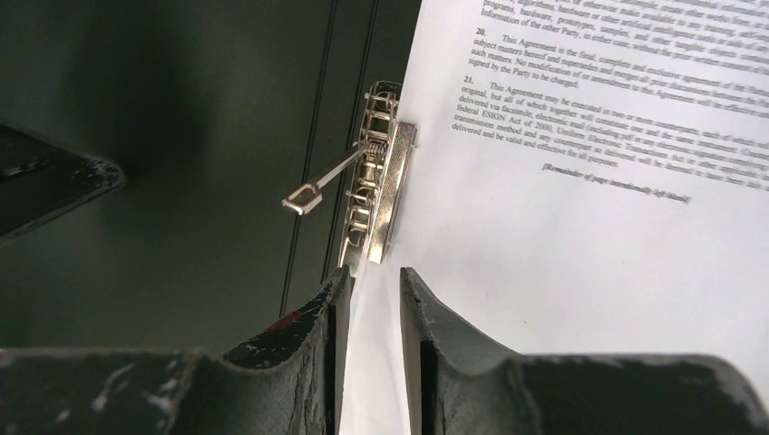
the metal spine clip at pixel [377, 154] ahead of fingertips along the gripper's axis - 67mm
